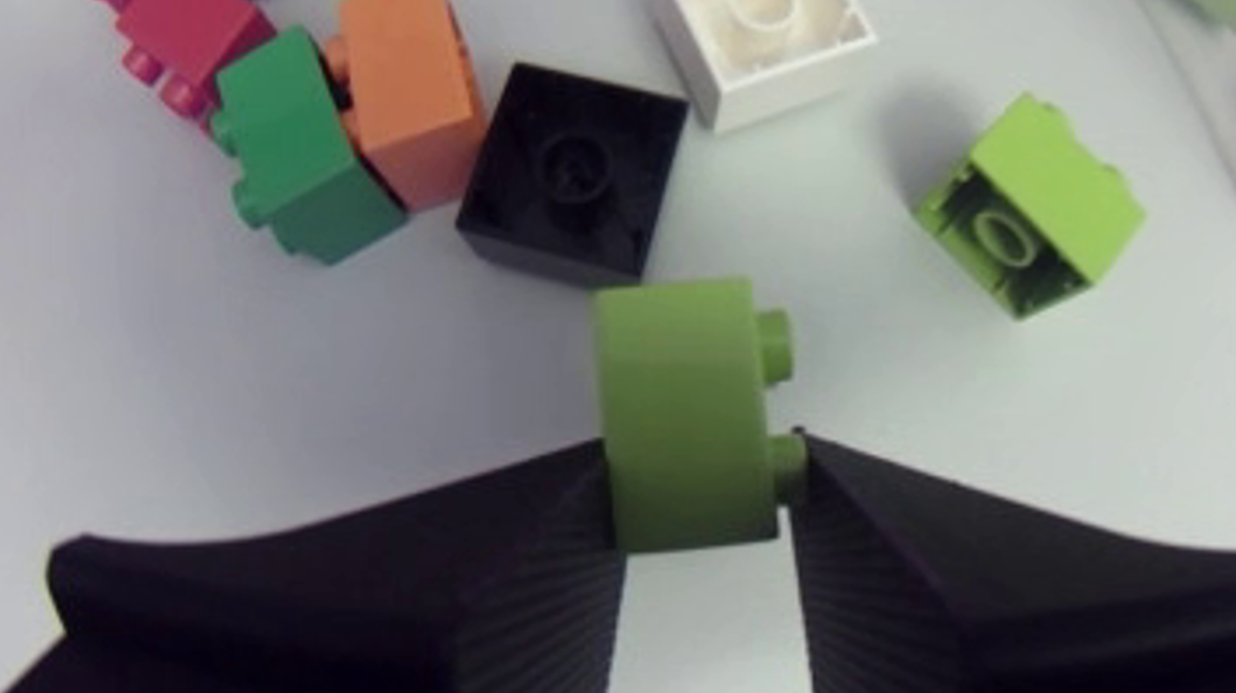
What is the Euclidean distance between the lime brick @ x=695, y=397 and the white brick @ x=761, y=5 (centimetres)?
8.7 centimetres

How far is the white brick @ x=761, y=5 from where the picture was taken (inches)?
5.8 inches

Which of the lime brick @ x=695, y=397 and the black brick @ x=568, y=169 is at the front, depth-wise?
the lime brick

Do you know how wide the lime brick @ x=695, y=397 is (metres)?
0.019 metres

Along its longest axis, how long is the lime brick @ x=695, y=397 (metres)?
0.031 metres

